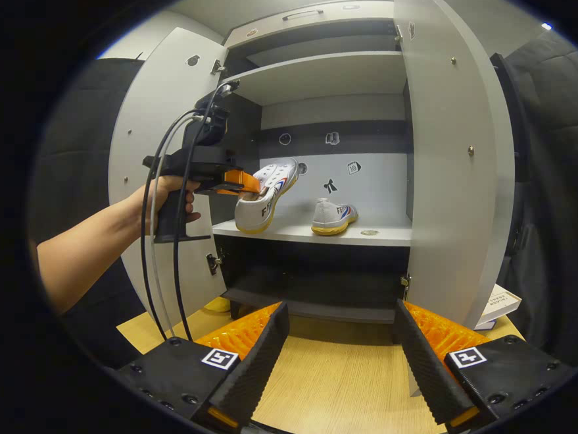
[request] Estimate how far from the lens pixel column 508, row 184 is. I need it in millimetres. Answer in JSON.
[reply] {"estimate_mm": 67}
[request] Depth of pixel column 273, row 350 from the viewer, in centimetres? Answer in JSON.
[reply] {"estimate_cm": 10.4}
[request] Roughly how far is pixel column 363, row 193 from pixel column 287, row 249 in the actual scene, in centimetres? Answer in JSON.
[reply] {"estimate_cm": 32.6}
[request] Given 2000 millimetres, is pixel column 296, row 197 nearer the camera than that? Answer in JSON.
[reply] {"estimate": true}
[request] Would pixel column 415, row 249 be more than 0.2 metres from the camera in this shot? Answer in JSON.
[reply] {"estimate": true}
